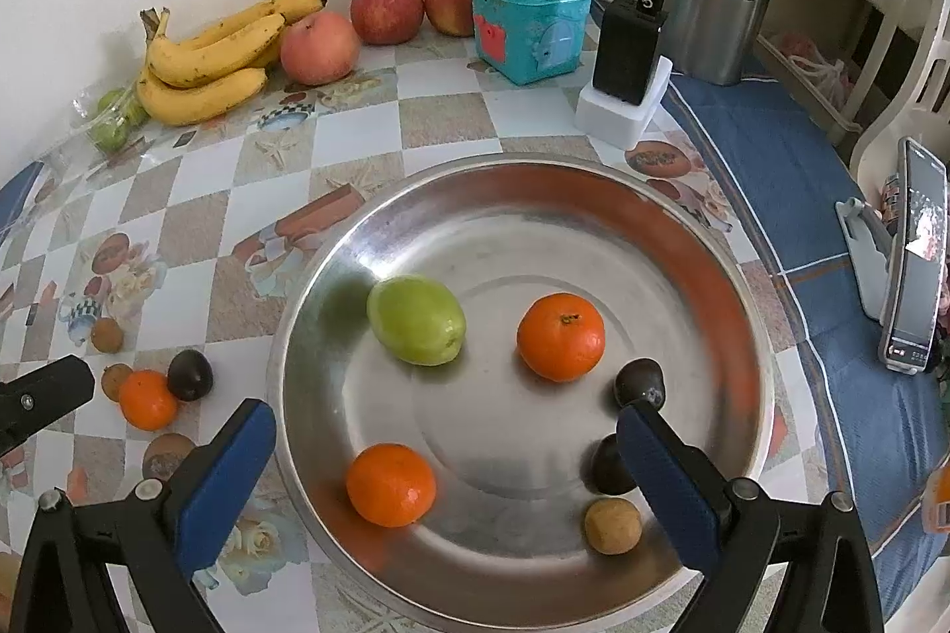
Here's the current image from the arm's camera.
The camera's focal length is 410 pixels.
[request] How wide must the gripper open to fit around the green fruit near [413, 313]? (Unit: centimetres)
[reply] 4.4
[request] The green fruit near [413, 313] — depth? (Unit: centimetres)
[reply] 17.5
[request] How far is it from the teal box near [531, 9] over to the steel bowl near [498, 561]? (Unit: centimetres)
[reply] 33.1
